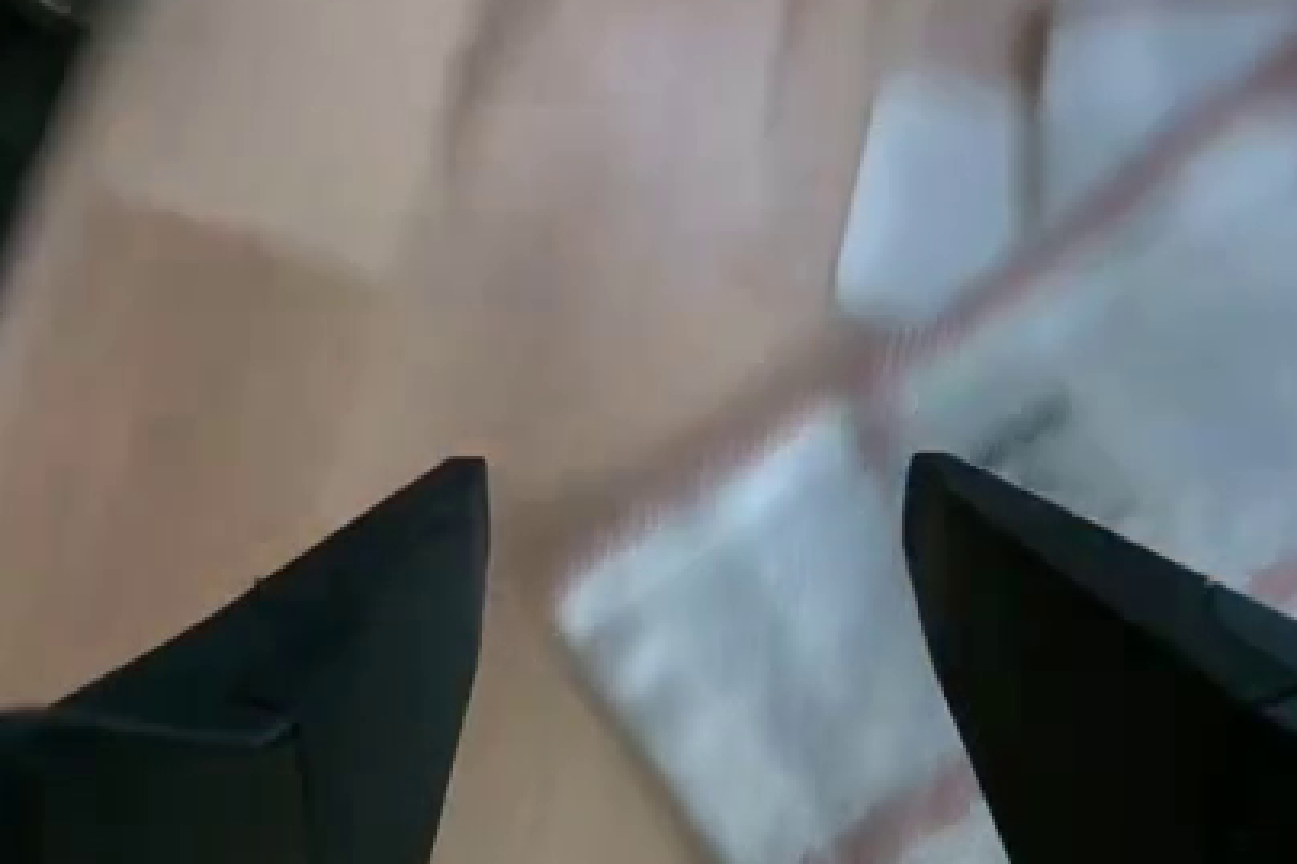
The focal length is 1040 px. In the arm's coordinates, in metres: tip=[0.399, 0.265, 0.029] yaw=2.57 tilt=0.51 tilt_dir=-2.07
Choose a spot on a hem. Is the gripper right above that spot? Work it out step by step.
Hem: pixel (772, 563)
Spot straight below the gripper: (693, 499)
Gap right in the image ≈ 0.011 m
Gap up in the image ≈ -0.008 m
Image right, in the arm's axes = (cos(yaw), sin(yaw)) = (cos(2.57), sin(2.57)) = (-0.841, 0.541)
Image up, in the arm's axes = (-sin(yaw), cos(yaw)) = (-0.541, -0.841)
Move = gap right · image right + gap up · image up = 0.011 · (-0.841, 0.541) + (-0.008) · (-0.541, -0.841) = (-0.005, 0.013) m
Goal = tip + move = (0.399, 0.265) + (-0.005, 0.013) = (0.394, 0.278) m
Distance to move = √((-0.005)² + 0.013²) = 0.014 m
Lined up (within 0.02 m)? 0.014 < 0.02, so yes
